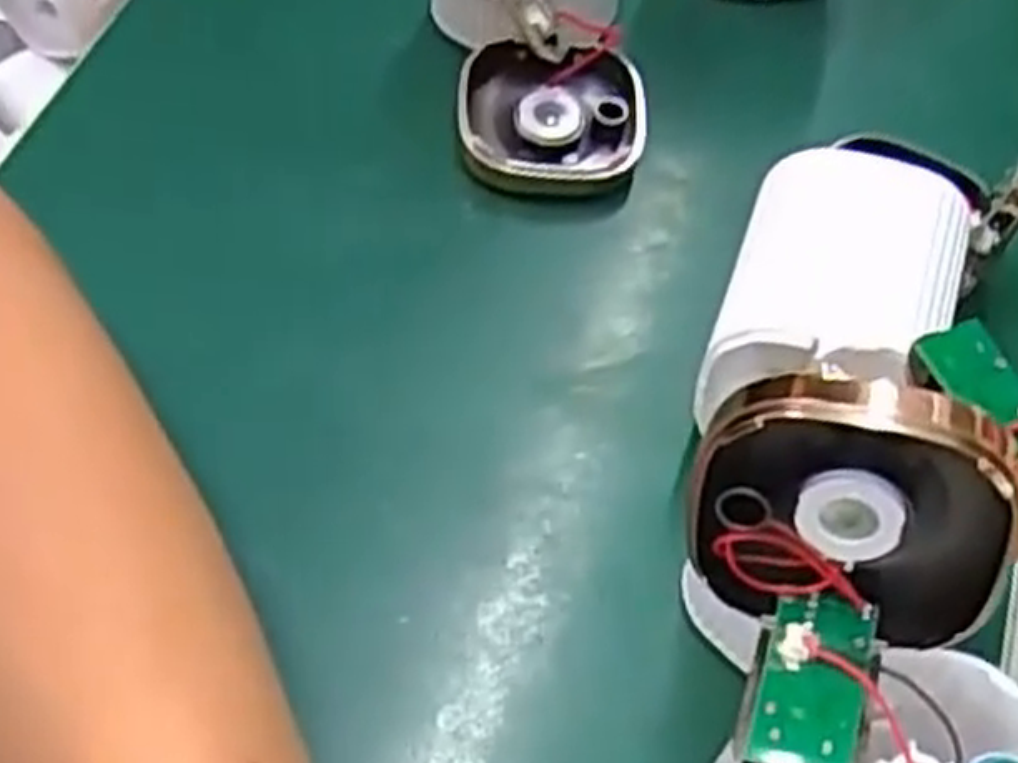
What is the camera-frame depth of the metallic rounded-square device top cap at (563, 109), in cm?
37.9
